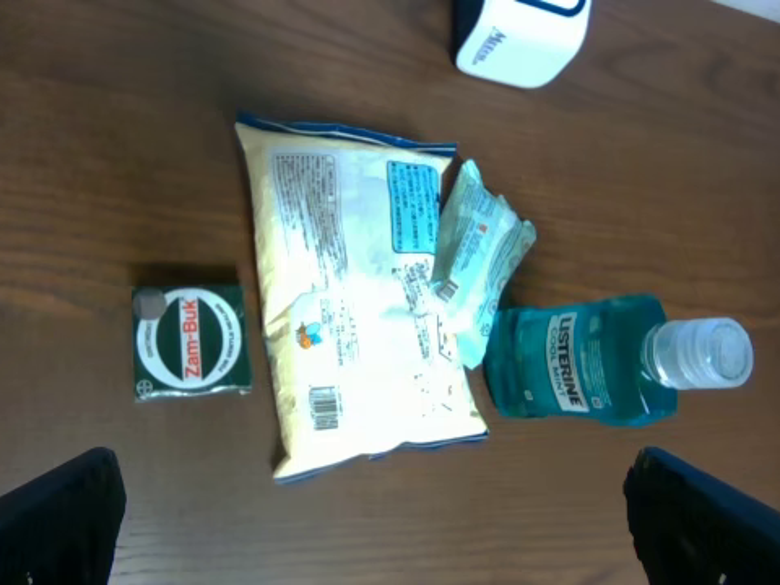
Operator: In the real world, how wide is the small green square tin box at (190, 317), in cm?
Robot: 5.9
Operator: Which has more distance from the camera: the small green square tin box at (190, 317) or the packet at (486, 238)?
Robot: packet
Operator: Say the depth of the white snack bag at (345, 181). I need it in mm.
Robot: 295
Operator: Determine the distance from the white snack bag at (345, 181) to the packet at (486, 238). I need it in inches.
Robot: 4.6
